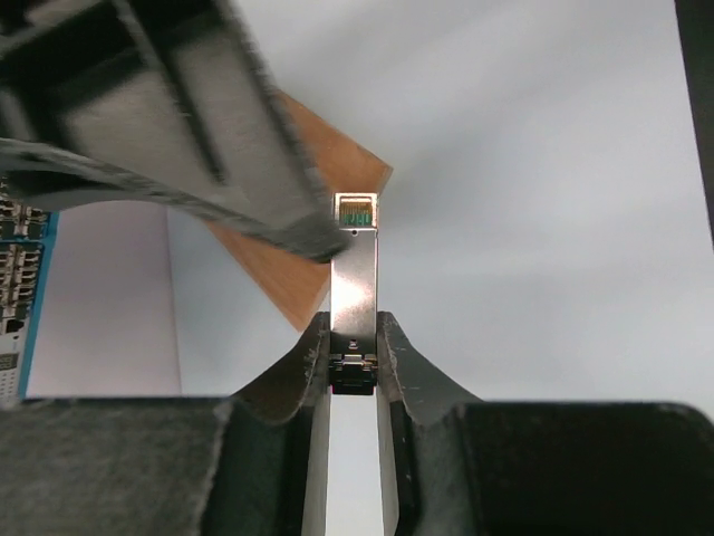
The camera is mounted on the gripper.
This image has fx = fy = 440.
Which object, pixel (232, 178) or pixel (580, 61), has more distance to the camera? Tell me briefly.
Depth comparison of pixel (232, 178) and pixel (580, 61): the farther is pixel (580, 61).
depth from camera for pixel (121, 329)
[millimetres] Tell me briefly.
In camera coordinates, pixel (121, 329) has a depth of 644mm.
Say whether pixel (253, 281) sits closer to the lens than pixel (607, 40) does.
No.
depth of pixel (337, 210)
[millimetres] Tell me briefly.
In this image, the depth of pixel (337, 210) is roughly 135mm.
Looking at this photo, what's the depth of pixel (357, 55) (millimetres)? Tell me briefly.
The estimated depth of pixel (357, 55) from the camera is 465mm.
